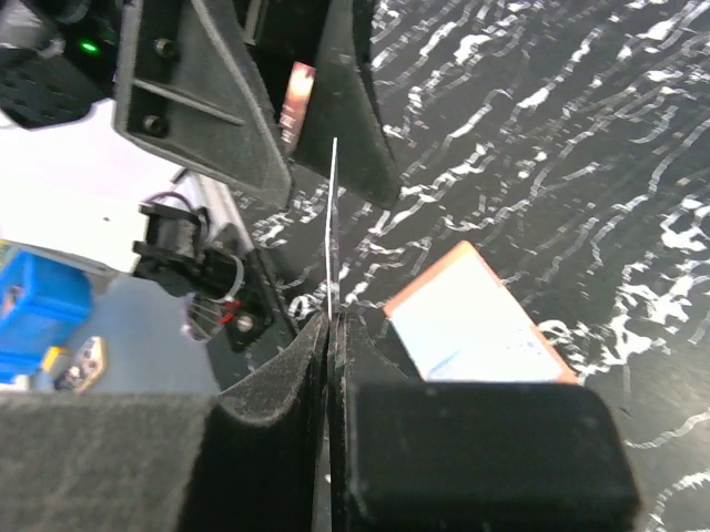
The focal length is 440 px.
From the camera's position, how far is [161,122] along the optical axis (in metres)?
0.178

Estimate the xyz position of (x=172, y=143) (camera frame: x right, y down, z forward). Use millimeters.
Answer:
(-76, -53, 180)

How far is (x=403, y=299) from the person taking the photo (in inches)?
16.60

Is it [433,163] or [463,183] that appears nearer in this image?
[463,183]

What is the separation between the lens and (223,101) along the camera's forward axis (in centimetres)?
16.2

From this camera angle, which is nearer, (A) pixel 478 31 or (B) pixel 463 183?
(B) pixel 463 183

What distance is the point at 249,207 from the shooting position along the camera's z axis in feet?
2.059

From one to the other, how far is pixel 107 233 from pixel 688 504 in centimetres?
51.6

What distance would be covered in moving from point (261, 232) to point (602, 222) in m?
0.408

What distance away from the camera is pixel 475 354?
357 millimetres

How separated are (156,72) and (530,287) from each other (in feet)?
1.012

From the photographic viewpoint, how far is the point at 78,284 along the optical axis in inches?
31.86

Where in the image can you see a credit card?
(331, 222)

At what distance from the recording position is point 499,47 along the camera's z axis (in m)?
0.471

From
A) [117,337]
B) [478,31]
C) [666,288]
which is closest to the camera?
[666,288]

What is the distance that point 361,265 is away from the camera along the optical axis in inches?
18.58

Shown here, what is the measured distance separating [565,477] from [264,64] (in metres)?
0.221

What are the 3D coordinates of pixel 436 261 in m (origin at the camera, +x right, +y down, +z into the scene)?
(0.078, -0.009, 0.422)
